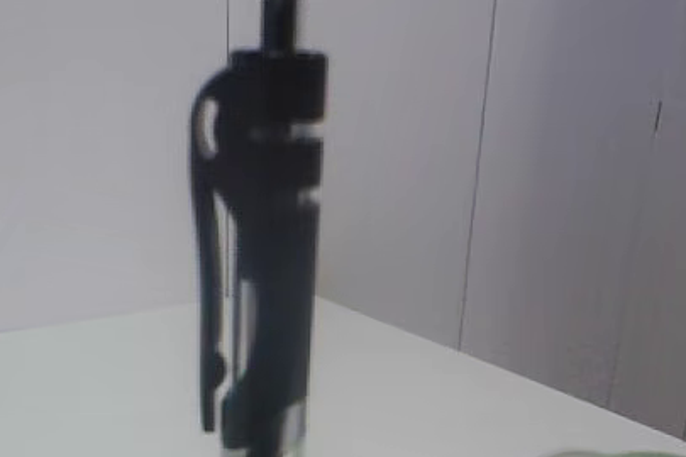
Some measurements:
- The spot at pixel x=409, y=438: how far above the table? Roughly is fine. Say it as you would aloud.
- Zero centimetres.
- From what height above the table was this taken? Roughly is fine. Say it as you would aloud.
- Twenty-seven centimetres.
